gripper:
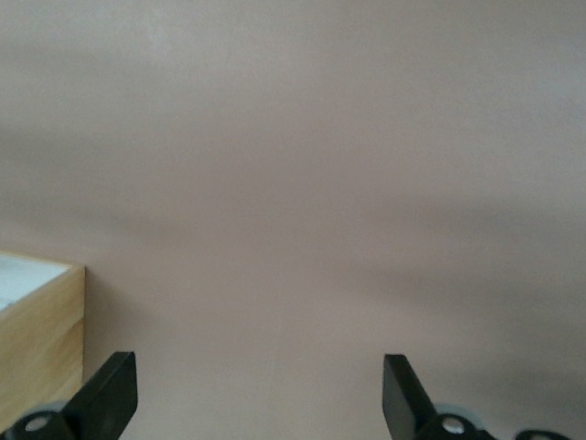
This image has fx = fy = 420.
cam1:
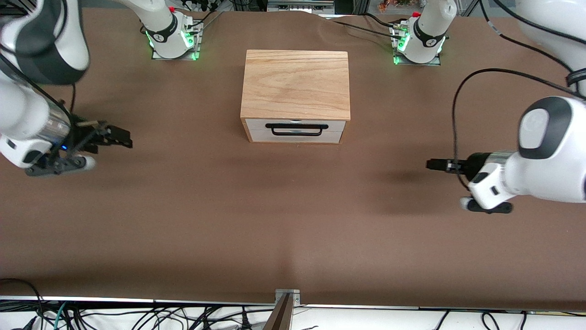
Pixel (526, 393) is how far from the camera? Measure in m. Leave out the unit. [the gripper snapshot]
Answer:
0.535
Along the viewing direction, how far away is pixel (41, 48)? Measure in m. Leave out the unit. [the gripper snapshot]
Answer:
0.479
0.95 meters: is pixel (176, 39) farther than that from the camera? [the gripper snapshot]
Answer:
No
